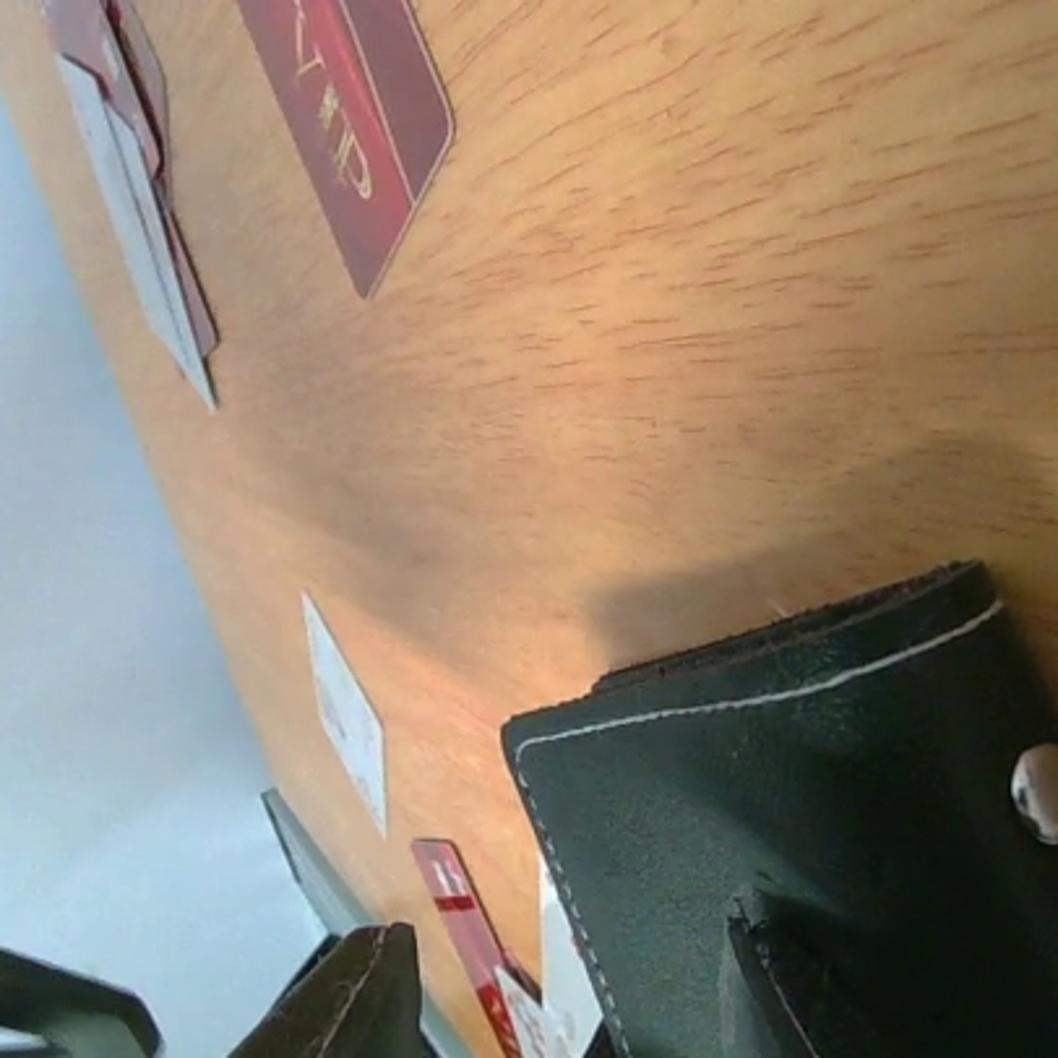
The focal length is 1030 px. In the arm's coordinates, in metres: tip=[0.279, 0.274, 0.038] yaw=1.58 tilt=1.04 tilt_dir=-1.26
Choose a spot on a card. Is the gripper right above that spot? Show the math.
Card: pixel (350, 66)
Where the gripper would land: (694, 914)
Gap right in the image ≈ -0.102 m
Gap up in the image ≈ 0.055 m
Image right, in the arm's axes = (cos(yaw), sin(yaw)) = (cos(1.58), sin(1.58)) = (-0.009, 1.000)
Image up, in the arm's axes = (-sin(yaw), cos(yaw)) = (-1.000, -0.009)
Move = gap right × image right + gap up × image up = -0.102 × (-0.009, 1.000) + 0.055 × (-1.000, -0.009) = (-0.054, -0.102) m
New position = tip + move = (0.279, 0.274) + (-0.054, -0.102) = (0.225, 0.172) m
Length of the move = √((-0.054)² + (-0.102)²) = 0.115 m
Lined up (within 0.02 m)? 0.115 ≥ 0.02, so no
